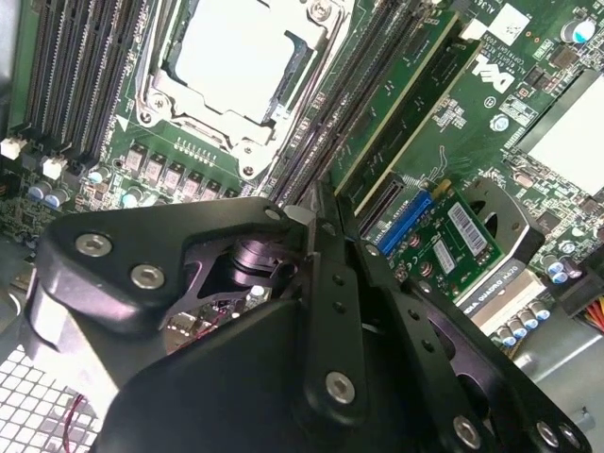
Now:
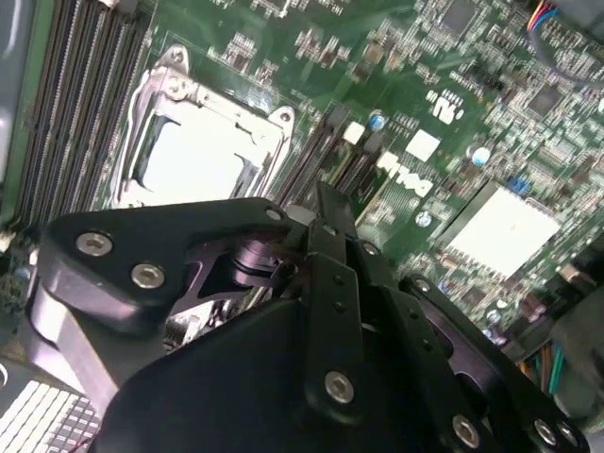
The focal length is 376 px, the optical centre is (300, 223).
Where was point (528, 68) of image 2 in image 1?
out of view
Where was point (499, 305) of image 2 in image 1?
[575, 233]
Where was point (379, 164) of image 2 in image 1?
[464, 36]
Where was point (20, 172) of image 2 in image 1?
[30, 64]
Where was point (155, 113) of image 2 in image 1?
out of view
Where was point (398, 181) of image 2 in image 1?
[475, 72]
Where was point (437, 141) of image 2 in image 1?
[526, 19]
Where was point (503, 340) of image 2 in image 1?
[577, 273]
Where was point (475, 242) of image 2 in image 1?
[560, 148]
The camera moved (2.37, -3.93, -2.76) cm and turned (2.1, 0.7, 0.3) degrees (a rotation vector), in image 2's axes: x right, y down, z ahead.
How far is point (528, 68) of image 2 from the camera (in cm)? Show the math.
In image 1: out of view, so can't triangulate
Estimated depth ≈ 16.8 cm
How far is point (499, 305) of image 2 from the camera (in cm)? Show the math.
In image 1: (575, 233)
Lens distortion: small
Without the rotation = (575, 233) rotated by (-2.1, -0.7, -0.3) degrees = (569, 245)
Disparity in x = 569 − 499 = 70 px
Pixels from centre = 569 − 300 = 269 px
Depth = (focal length × move right − pixels from centre × move ahead) / disparity = (376 × 2.37 − 269 × (-2.76)) / 70 = (891.12 − (-742.44)) / 70 = 1633.56 / 70 = 23.3 cm
